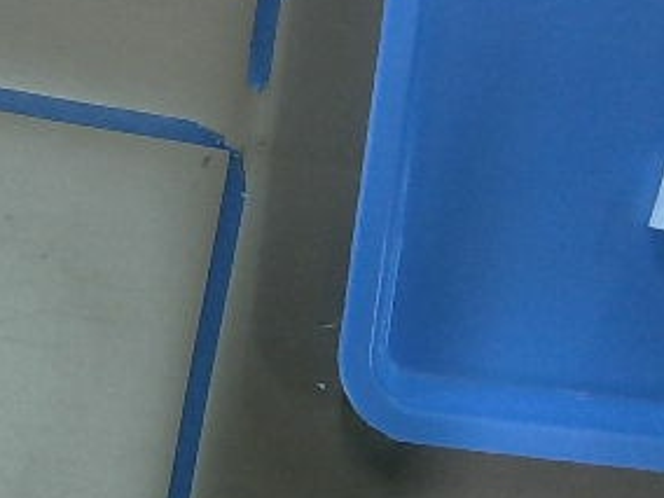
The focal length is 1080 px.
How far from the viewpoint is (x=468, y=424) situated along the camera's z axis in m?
0.473

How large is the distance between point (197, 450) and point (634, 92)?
0.250 meters

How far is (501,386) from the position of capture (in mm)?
501

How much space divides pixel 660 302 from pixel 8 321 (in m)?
0.293

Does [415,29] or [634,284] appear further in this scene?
[634,284]

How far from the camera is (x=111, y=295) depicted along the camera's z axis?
47.7 cm

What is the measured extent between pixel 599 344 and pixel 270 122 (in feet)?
0.587

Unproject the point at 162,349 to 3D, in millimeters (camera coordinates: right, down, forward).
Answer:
(-76, 45, 483)

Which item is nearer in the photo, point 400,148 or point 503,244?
point 400,148

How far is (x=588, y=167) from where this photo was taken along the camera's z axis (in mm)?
495

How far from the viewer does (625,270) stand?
1.648 ft

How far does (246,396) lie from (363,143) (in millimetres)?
125

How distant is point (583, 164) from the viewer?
495 mm

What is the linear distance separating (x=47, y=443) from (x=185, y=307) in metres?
0.089

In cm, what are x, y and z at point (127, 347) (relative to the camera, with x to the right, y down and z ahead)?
(-9.2, 4.4, 48.1)

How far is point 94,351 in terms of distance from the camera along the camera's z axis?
479 mm

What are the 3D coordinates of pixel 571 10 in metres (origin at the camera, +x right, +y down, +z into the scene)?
(0.102, -0.103, 0.486)

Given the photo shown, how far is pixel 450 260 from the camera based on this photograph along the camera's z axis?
1.616 ft

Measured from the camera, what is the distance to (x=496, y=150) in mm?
489

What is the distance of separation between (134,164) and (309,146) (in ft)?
0.256

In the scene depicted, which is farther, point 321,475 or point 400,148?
point 321,475
